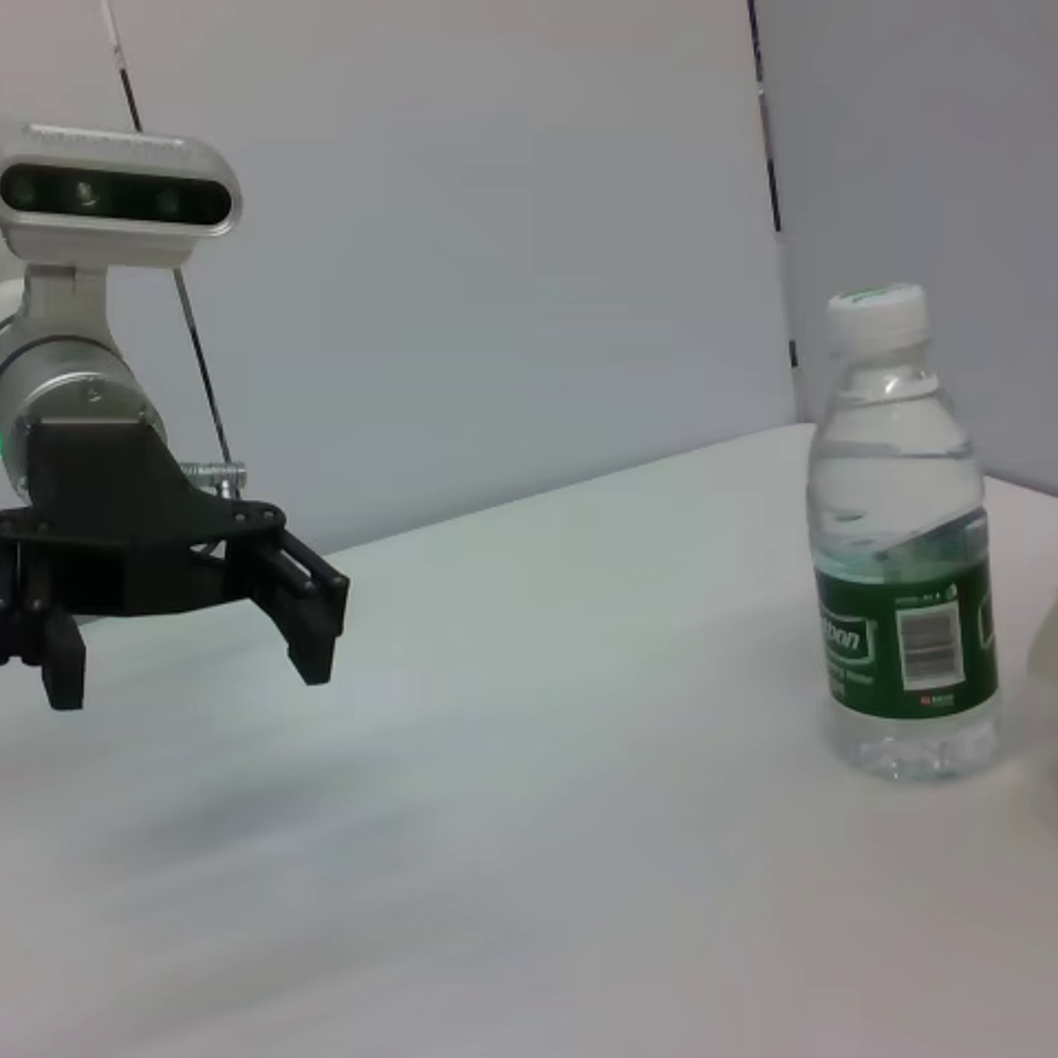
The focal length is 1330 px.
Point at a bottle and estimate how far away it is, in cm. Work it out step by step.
Pixel: (898, 516)
Opposite edges: (878, 289), (919, 779)
Apparent size = √((919 - 878)² + (779 - 289)²) = 492 px
Actual size ≈ 17.7 cm
Depth = focal length × actual size / apparent size = 1330 × 17.7 / 492 = 47.8 cm
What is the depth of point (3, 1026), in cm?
46.5
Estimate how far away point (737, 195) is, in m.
0.910
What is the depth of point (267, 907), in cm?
50.0
